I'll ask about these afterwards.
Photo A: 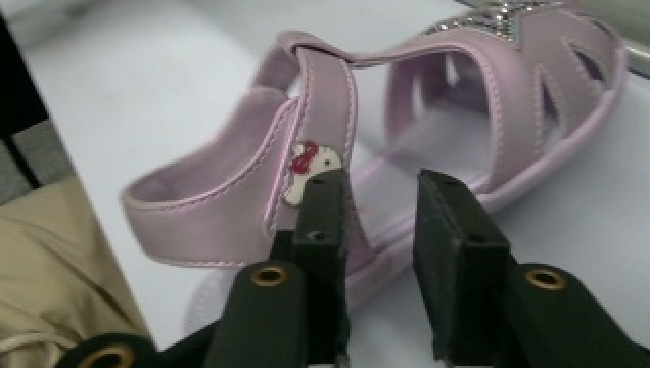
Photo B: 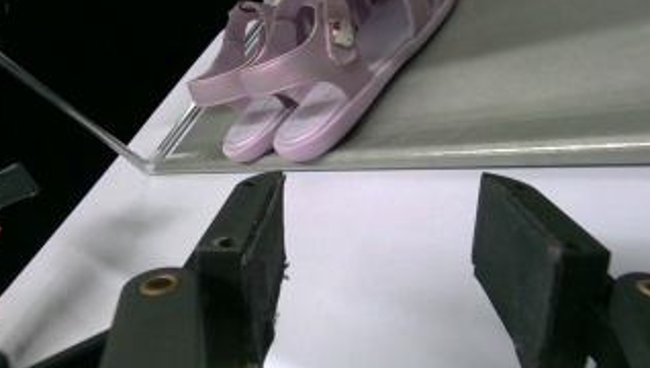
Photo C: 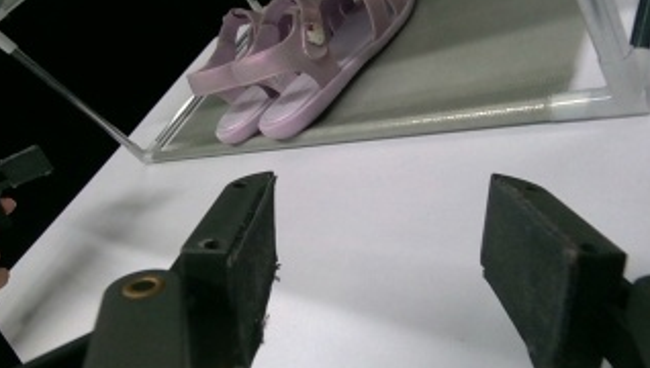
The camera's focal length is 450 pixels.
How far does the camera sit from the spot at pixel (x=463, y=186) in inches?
7.6 inches
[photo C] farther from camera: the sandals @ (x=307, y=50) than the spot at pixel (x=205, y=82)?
no
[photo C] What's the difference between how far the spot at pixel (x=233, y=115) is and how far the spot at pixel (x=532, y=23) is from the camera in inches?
5.1 inches
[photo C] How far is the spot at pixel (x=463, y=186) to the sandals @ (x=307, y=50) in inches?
5.5 inches
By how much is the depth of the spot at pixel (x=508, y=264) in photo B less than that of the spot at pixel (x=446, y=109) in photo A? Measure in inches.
3.8 inches
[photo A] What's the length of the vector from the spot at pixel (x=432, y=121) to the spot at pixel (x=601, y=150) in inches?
2.5 inches
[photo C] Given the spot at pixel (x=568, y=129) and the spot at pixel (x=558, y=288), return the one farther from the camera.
the spot at pixel (x=568, y=129)
